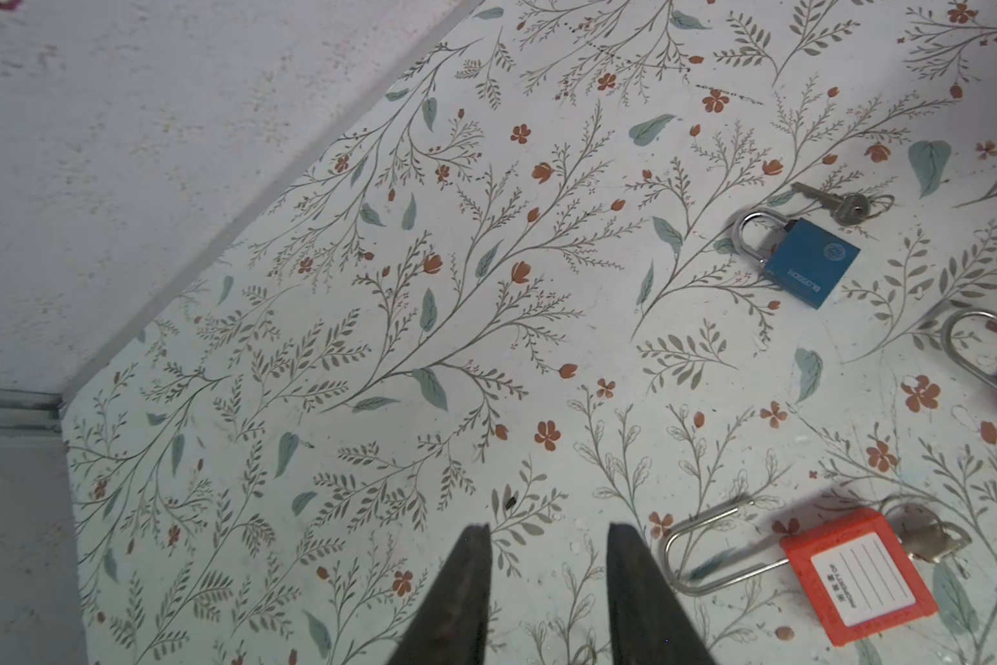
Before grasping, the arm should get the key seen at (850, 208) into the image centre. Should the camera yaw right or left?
right
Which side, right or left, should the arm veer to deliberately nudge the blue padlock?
right
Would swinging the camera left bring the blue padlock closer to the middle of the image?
no
